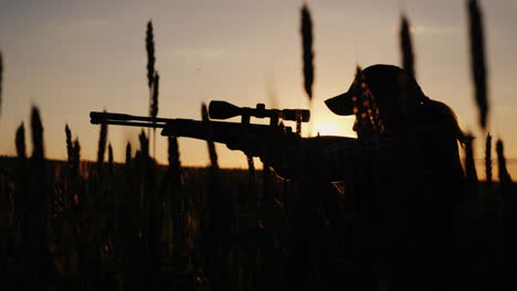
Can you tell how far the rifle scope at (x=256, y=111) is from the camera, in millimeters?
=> About 2291 millimeters from the camera.
